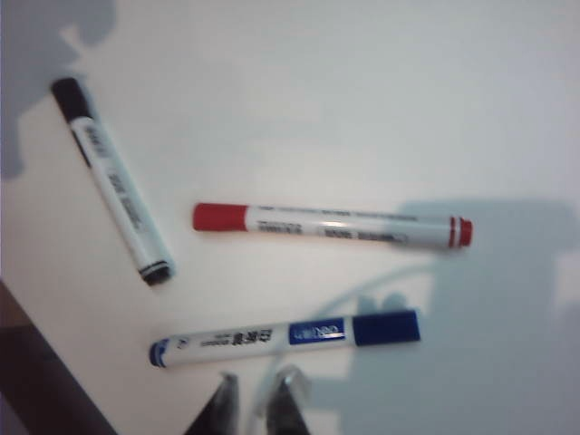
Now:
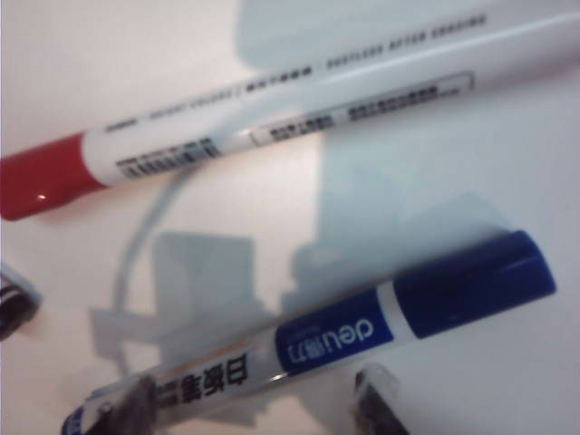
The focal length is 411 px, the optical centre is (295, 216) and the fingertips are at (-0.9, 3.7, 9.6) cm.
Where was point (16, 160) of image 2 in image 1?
[211, 206]
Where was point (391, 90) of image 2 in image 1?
[376, 232]
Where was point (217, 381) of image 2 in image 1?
[252, 338]
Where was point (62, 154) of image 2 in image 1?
[235, 211]
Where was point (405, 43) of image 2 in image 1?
[385, 217]
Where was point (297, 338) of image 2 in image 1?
[299, 327]
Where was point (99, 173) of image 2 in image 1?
[248, 223]
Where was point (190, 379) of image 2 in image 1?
[239, 334]
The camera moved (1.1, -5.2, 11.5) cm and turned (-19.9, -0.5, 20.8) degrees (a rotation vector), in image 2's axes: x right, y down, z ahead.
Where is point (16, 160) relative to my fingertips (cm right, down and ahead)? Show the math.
In image 1: (211, 206)
Lens distortion: small
Without the rotation = (211, 206) rotated by (19.9, 0.5, -20.8) degrees = (185, 92)
Disparity in x = 185 - 16 = 169 px
Pixels from centre = 185 - 295 = -110 px
Depth = (focal length * move right - pixels from centre * move ahead) / disparity = (411 * 1.1 - (-110) * 11.5) / 169 = (452.1 - (-1265)) / 169 = 1717.1 / 169 = 10.2 cm
Right of the camera = (x - centre x) * depth / focal length = (16 - 295) * 10.2 / 411 = -6.9 cm
Down from the camera = (y - centre y) * depth / focal length = (160 - 216) * 10.2 / 411 = -1.4 cm
Offset = (right, down, depth) - fingertips = (-6.9, -1.4, 10.2) - (-0.9, 3.7, 9.6) = (-6.0, -5.1, 0.6) cm
Between the fingers? no
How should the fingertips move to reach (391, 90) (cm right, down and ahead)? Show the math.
In image 1: (376, 232)
Lens distortion: small
Without the rotation = (376, 232) rotated by (19.9, 0.5, -20.8) degrees = (358, 55)
Disparity in y = 55 - 90 = -35 px
Pixels from centre = 55 - 216 = -161 px
Depth = (focal length * move down - pixels from centre * move ahead) / disparity = (411 * (-5.2) - (-161) * 11.5) / (-35) = (-2137.2 - (-1851.5)) / (-35) = -285.7 / (-35) = 8.2 cm
Right of the camera = (x - centre x) * depth / focal length = (391 - 295) * 8.2 / 411 = 1.9 cm
Down from the camera = (y - centre y) * depth / focal length = (90 - 216) * 8.2 / 411 = -2.5 cm
Offset = (right, down, depth) - fingertips = (1.9, -2.5, 8.2) - (-0.9, 3.7, 9.6) = (2.8, -6.2, -1.4) cm
Between the fingers? no
